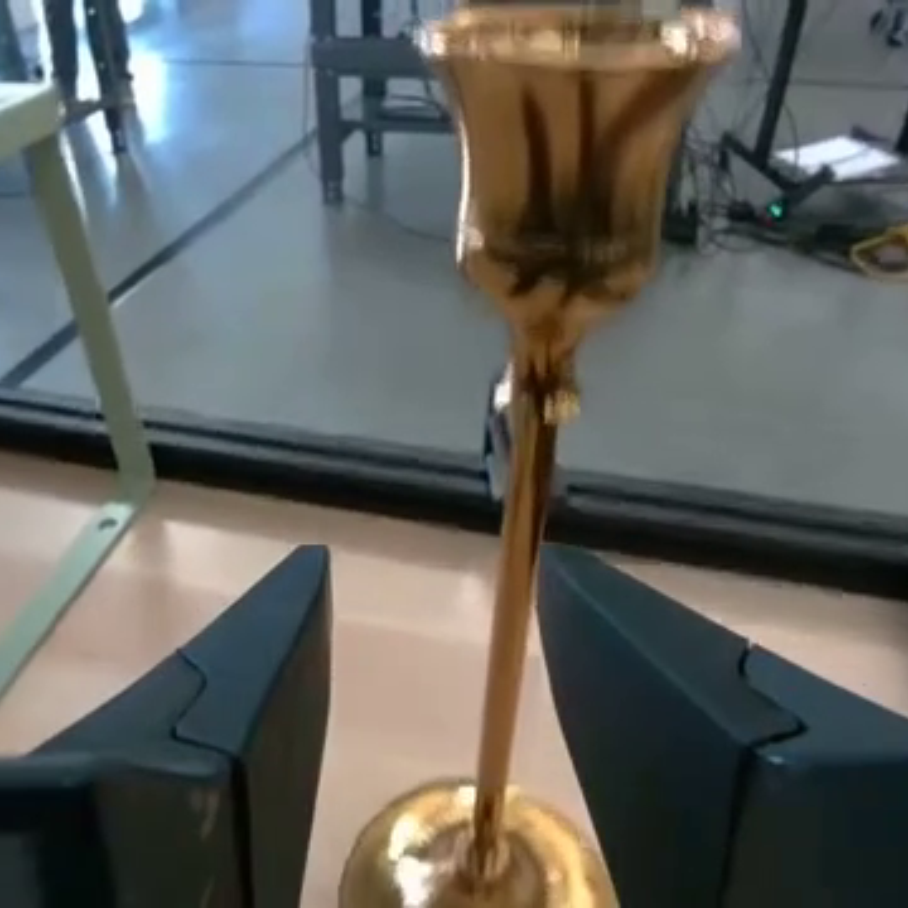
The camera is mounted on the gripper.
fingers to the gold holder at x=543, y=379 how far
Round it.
0.03 m.
